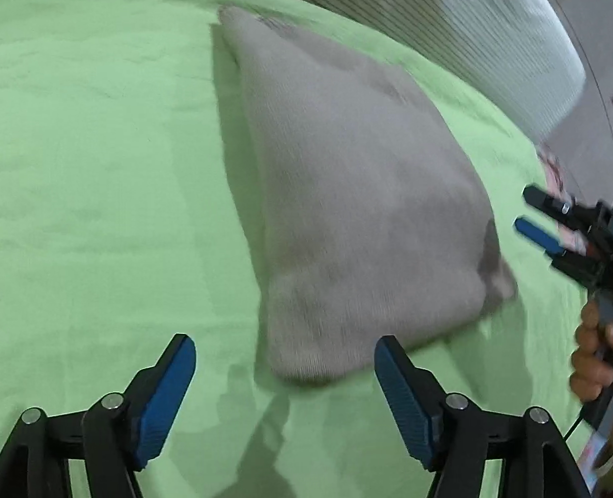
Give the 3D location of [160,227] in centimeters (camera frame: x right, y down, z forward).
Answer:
(-7.9, -1.2, 15.4)

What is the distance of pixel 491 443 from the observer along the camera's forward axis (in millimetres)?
59

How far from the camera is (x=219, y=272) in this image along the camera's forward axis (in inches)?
6.31

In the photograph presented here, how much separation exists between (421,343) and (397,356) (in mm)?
121

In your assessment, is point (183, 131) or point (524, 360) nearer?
point (183, 131)

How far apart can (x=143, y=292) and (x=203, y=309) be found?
1.27 inches

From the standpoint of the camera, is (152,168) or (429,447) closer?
(429,447)

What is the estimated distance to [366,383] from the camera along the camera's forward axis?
0.172 m

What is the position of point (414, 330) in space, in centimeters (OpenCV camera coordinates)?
(7.0, 5.2, 18.5)

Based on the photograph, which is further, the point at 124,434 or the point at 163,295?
the point at 163,295

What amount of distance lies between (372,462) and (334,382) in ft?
0.212

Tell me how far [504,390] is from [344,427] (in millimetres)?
194

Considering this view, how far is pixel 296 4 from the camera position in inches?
11.51

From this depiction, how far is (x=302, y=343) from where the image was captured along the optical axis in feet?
0.496

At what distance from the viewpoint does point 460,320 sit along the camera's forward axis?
0.718ft

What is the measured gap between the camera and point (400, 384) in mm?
85

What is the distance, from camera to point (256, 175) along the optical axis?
0.195m
